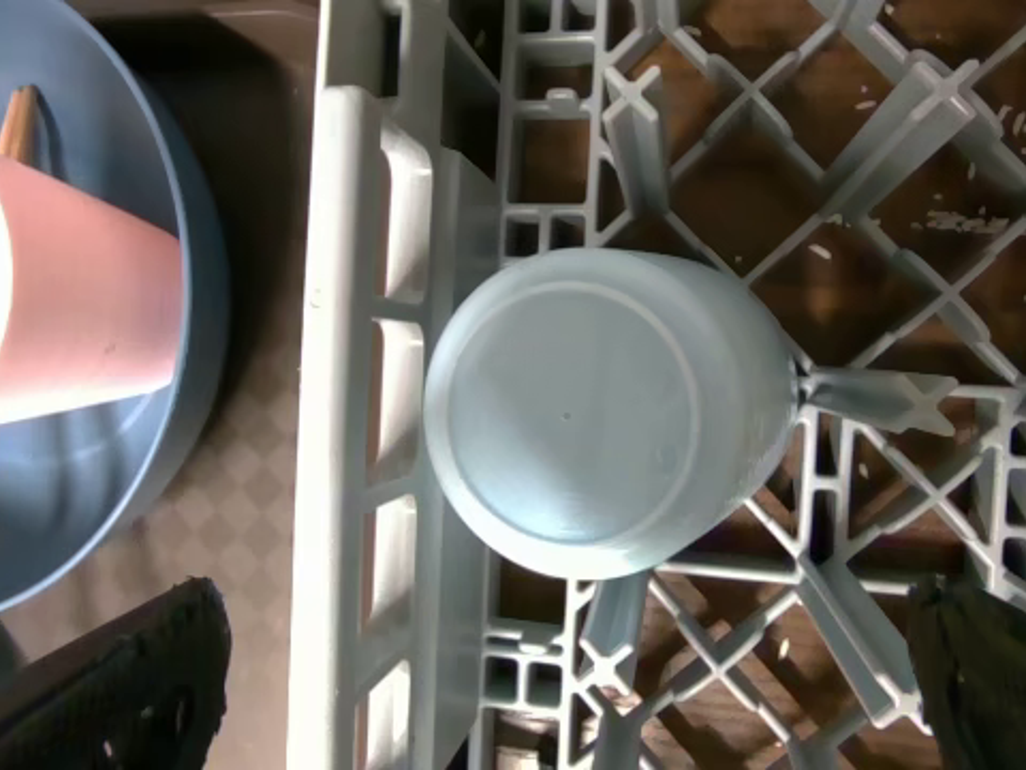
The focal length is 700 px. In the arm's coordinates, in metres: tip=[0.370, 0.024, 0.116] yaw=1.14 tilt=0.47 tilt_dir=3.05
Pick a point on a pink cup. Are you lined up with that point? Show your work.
Pink cup: at (30, 281)
Going straight down, the gripper lands at: (576, 589)
Gap right in the picture ≈ -0.129 m
Gap up in the picture ≈ 0.058 m
Picture right, in the arm's axes = (cos(yaw), sin(yaw)) = (cos(1.14), sin(1.14)) = (0.418, 0.909)
Picture up, in the arm's axes = (-sin(yaw), cos(yaw)) = (-0.909, 0.418)
Move = gap right × picture right + gap up × picture up = -0.129 × (0.418, 0.909) + 0.058 × (-0.909, 0.418) = (-0.107, -0.093) m
New position = tip + move = (0.370, 0.024) + (-0.107, -0.093) = (0.263, -0.069) m
Length of the move = √((-0.107)² + (-0.093)²) = 0.142 m
Lined up (within 0.02 m)? 0.142 ≥ 0.02, so no
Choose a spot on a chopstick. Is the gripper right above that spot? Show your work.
Chopstick: at (16, 131)
Going straight down, the gripper lands at: (576, 589)
Gap right in the picture ≈ -0.211 m
Gap up in the picture ≈ 0.124 m
Picture right, in the arm's axes = (cos(yaw), sin(yaw)) = (cos(1.14), sin(1.14)) = (0.418, 0.909)
Picture up, in the arm's axes = (-sin(yaw), cos(yaw)) = (-0.909, 0.418)
Move = gap right × picture right + gap up × picture up = -0.211 × (0.418, 0.909) + 0.124 × (-0.909, 0.418) = (-0.201, -0.140) m
New position = tip + move = (0.370, 0.024) + (-0.201, -0.140) = (0.169, -0.116) m
Length of the move = √((-0.201)² + (-0.140)²) = 0.245 m
Lined up (within 0.02 m)? 0.245 ≥ 0.02, so no
